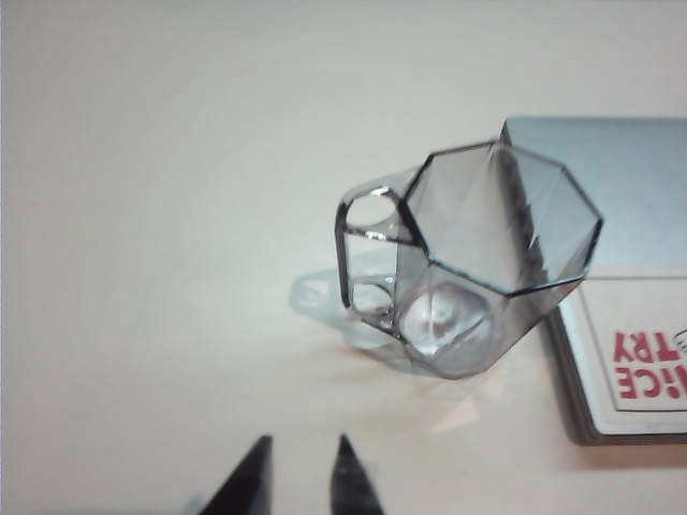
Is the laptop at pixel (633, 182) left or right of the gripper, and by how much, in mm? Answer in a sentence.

The TCP must translate sideways to align with the laptop at pixel (633, 182), by 194 millimeters right.

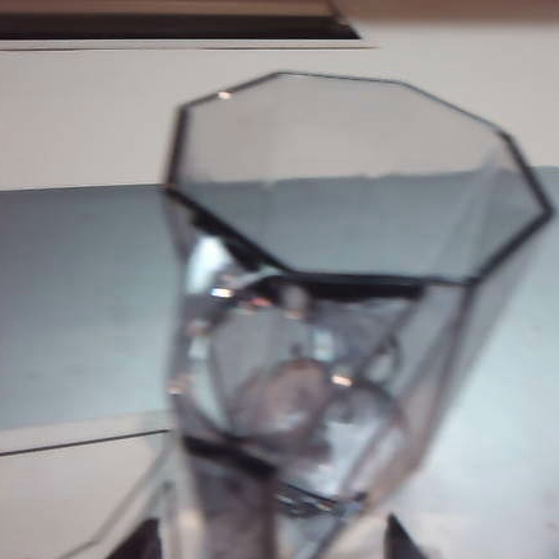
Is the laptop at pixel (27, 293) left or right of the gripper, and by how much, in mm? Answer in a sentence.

The TCP must translate sideways to align with the laptop at pixel (27, 293), by 107 millimeters left.

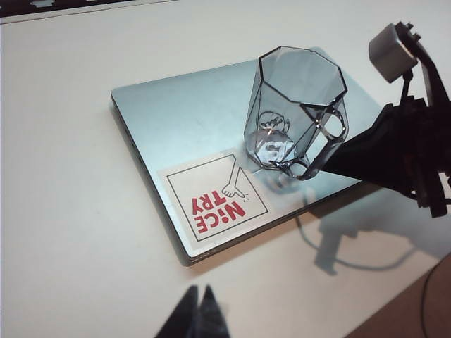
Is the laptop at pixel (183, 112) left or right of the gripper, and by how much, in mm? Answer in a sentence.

The TCP must translate sideways to align with the laptop at pixel (183, 112), by 50 millimeters left.

